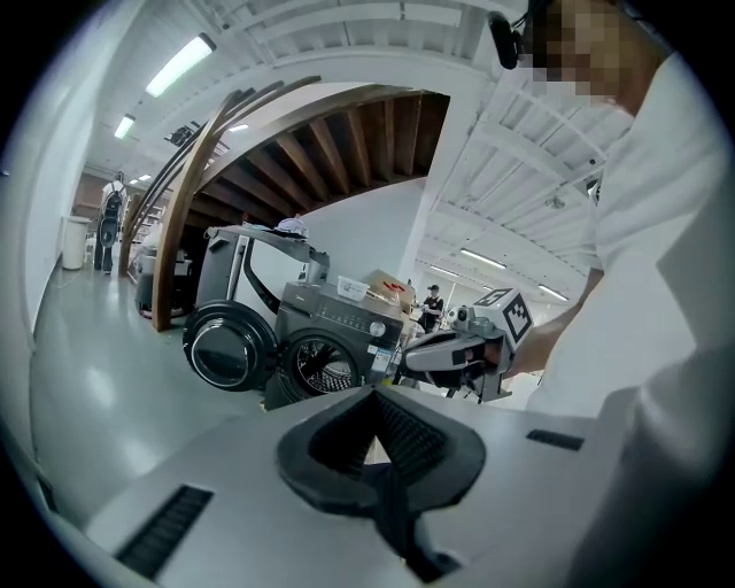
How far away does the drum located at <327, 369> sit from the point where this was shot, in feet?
4.1 ft.
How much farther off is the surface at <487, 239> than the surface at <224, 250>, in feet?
6.6 ft.
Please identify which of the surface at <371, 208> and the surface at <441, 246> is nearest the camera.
The surface at <371, 208>.
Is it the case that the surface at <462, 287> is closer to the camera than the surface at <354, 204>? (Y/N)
N.
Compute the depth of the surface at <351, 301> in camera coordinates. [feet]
2.6 ft.
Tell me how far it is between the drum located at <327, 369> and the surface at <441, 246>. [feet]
13.7 ft.
